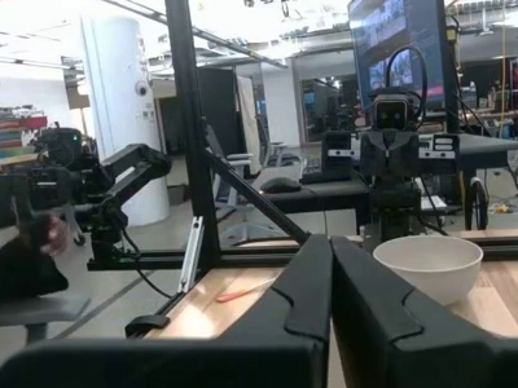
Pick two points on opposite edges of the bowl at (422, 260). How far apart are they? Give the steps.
True size: about 12.4 cm
Edges: (402, 238), (474, 284)
Size in the image = sqrt((474 - 402)^2 + (284 - 238)^2) = 85 px
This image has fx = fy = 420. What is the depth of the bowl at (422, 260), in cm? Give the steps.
Depth = focal length * true size / size in the image = 420 * 12.4 / 85 = 61.3 cm
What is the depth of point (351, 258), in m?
0.09
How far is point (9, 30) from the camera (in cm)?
433.5
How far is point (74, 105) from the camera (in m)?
4.91
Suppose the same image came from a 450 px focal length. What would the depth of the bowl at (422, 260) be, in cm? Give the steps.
Depth = focal length * true size / size in the image = 450 * 12.4 / 85 = 65.6 cm
